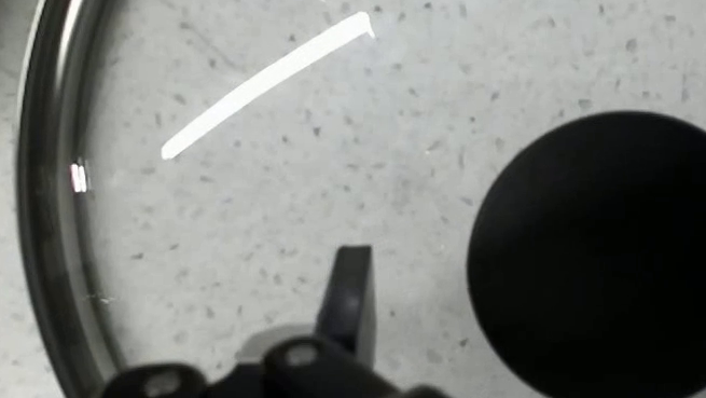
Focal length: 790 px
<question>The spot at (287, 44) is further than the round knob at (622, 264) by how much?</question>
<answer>About 5.9 centimeters</answer>
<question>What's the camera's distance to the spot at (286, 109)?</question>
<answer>About 21.0 centimeters</answer>
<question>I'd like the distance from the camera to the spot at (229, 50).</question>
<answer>About 20.8 centimeters</answer>
